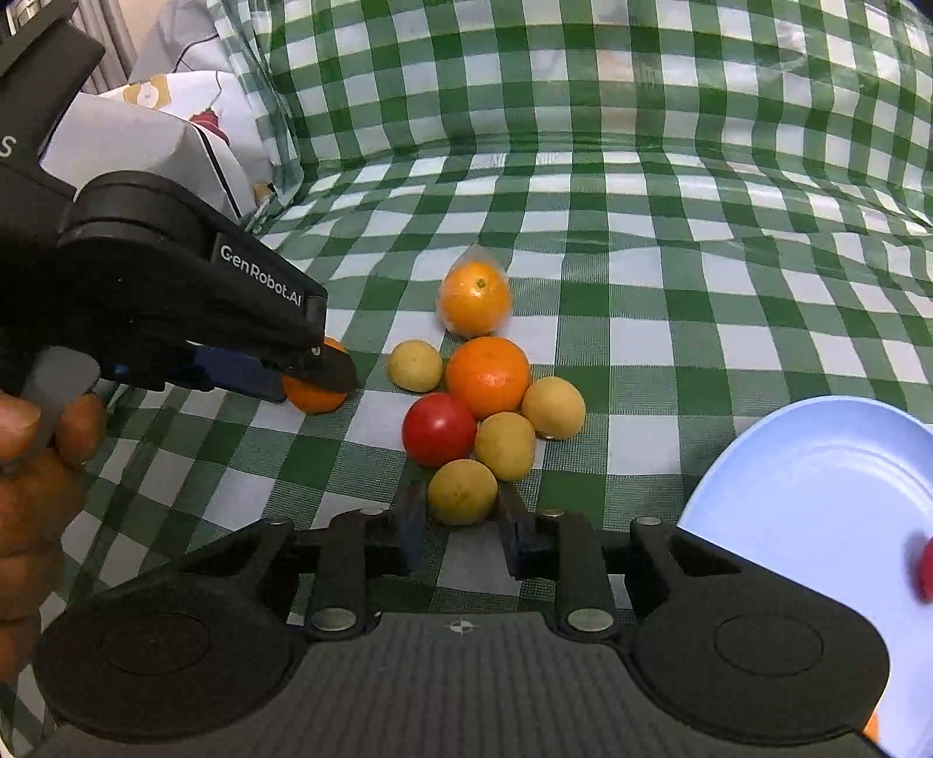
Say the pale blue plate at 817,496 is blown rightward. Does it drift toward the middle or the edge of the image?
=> The edge
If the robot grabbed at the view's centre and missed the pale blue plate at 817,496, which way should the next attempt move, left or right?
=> Right
